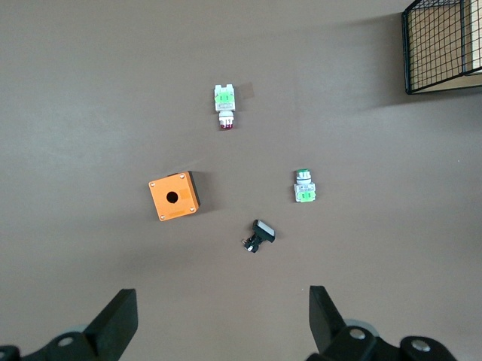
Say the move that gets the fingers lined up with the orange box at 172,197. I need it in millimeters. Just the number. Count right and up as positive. -121, 4
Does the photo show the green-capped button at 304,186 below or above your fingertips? above
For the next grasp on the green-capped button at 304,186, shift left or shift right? right
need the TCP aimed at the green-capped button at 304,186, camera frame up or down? up
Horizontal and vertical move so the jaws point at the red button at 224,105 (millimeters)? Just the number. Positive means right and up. -26, 176
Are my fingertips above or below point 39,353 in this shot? above
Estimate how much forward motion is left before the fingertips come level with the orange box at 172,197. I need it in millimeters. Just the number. 379
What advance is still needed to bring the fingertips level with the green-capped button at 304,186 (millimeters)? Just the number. 414
